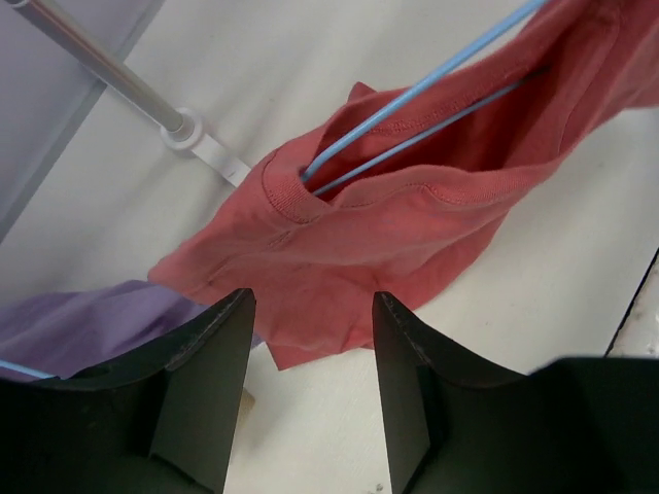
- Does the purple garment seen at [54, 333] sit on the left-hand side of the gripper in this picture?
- Yes
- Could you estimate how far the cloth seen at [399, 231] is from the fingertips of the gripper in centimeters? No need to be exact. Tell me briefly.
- About 10 centimeters.
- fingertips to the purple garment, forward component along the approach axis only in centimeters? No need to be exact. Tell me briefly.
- 9 centimeters more.
